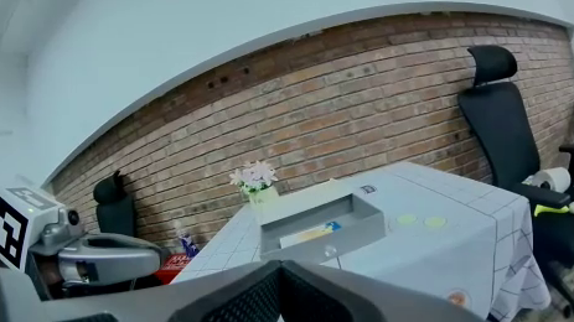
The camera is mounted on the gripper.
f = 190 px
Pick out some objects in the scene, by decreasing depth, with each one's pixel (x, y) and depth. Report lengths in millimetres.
1. red box: [175, 263]; 1001 mm
2. black office chair: [114, 207]; 966 mm
3. flower bouquet: [257, 180]; 722 mm
4. gray tray: [362, 223]; 320 mm

